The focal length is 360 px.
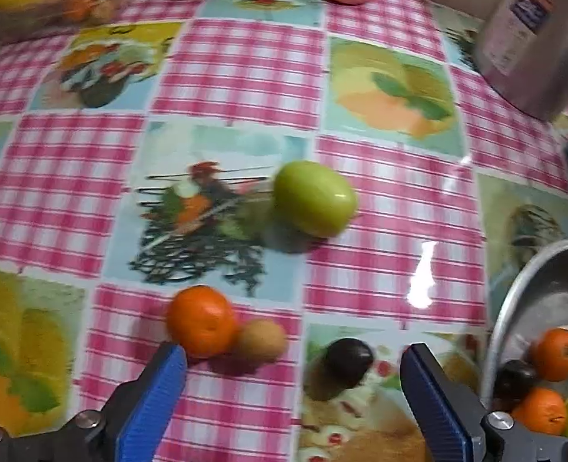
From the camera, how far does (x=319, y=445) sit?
6.64 inches

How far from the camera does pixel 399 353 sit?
19.1 centimetres

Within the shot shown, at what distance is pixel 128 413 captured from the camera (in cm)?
7.5

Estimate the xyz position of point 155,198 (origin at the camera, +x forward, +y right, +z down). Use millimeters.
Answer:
(216, -80, -21)

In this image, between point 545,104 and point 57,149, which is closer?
point 57,149

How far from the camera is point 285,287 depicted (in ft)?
0.659

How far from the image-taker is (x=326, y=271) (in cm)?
20.7

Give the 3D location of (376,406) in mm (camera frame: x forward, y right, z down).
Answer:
(179, 51, 97)

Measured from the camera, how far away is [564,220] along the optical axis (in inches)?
9.46

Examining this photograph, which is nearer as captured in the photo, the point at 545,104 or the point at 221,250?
the point at 221,250

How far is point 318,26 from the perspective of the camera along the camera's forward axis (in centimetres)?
29.2

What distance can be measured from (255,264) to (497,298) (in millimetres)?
162

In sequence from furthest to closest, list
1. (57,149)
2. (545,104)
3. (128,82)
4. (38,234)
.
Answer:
(545,104) > (128,82) > (57,149) > (38,234)

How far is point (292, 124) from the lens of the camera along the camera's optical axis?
0.244 metres

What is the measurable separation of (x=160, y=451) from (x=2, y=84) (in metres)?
0.337

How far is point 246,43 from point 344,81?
0.087 metres

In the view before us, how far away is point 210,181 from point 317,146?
0.248ft

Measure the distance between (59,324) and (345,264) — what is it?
0.176 metres

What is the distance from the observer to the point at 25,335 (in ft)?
0.570

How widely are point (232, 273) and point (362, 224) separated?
0.276ft

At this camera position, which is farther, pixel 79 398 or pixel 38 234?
pixel 38 234

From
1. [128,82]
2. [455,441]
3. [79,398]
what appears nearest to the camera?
[455,441]

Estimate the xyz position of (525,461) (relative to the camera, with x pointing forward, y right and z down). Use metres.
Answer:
(0.052, 0.051, 0.048)
